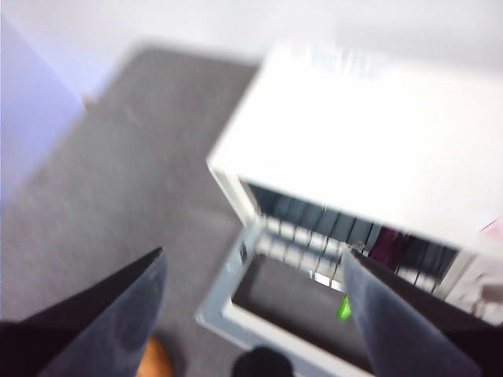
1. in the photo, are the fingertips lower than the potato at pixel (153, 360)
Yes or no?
No.
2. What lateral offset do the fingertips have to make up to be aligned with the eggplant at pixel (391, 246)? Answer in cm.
The lateral move that lines the hand up with the eggplant at pixel (391, 246) is 15.4 cm to the right.
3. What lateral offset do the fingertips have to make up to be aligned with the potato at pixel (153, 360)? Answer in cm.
The lateral move that lines the hand up with the potato at pixel (153, 360) is 13.8 cm to the left.
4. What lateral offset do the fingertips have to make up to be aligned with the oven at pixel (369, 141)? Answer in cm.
The lateral move that lines the hand up with the oven at pixel (369, 141) is 12.0 cm to the right.
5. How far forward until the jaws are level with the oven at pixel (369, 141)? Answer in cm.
Projected onto the approach axis, the distance from the fingertips to the oven at pixel (369, 141) comes to 25.4 cm.
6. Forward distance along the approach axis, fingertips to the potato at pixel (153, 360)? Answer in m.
Measured along the approach axis, the fingertips are short of the potato at pixel (153, 360) by 0.243 m.
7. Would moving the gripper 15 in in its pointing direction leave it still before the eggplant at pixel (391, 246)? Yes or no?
No.
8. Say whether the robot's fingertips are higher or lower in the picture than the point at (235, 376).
The robot's fingertips are higher in the picture.
